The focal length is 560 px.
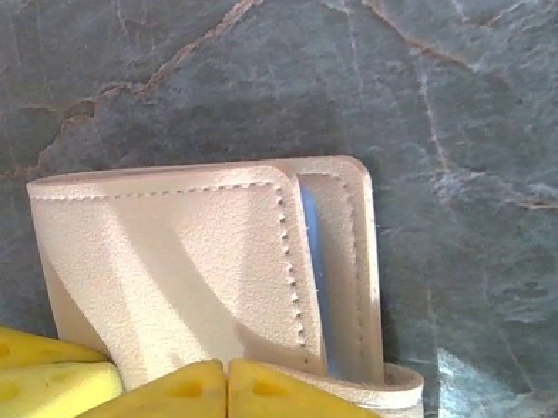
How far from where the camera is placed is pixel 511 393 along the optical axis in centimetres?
10.3

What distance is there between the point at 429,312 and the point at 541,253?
0.87 inches

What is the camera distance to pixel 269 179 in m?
0.096

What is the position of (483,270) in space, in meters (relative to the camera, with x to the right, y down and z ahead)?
(0.035, 0.011, 0.101)

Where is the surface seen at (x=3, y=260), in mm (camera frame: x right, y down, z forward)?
(-82, 16, 159)

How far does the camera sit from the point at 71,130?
13.7 cm

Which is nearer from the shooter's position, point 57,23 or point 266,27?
point 266,27

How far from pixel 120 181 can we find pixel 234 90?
30mm

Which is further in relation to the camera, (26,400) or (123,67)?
(123,67)

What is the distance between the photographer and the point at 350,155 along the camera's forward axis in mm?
107

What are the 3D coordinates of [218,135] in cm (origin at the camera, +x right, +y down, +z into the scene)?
(-1.3, -1.6, 11.9)

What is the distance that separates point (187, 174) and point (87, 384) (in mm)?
52

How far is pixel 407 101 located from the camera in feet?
0.329

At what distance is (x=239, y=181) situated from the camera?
9.8cm

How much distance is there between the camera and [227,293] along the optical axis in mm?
106

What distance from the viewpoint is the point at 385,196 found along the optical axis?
0.106 m

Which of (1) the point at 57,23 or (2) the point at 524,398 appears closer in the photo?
(2) the point at 524,398

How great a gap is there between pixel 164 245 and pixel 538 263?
0.067 m

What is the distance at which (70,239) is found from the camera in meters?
0.119

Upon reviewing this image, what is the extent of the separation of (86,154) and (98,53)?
2.5cm

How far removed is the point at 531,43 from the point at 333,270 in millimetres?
51
